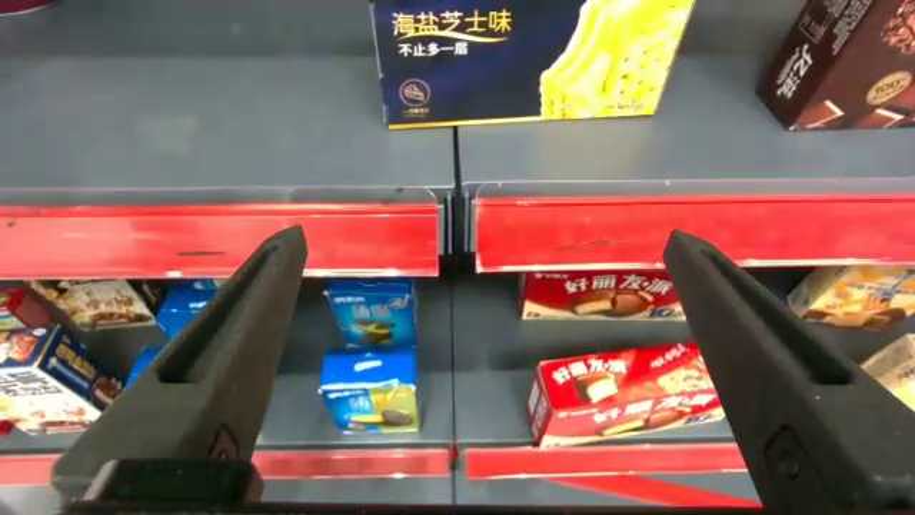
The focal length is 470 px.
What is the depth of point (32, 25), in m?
0.36
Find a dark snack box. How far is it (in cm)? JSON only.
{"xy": [611, 394], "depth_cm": 47.7}
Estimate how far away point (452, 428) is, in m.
0.56
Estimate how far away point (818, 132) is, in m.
0.26
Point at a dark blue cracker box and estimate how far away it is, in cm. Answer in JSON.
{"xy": [373, 302], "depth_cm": 54.2}
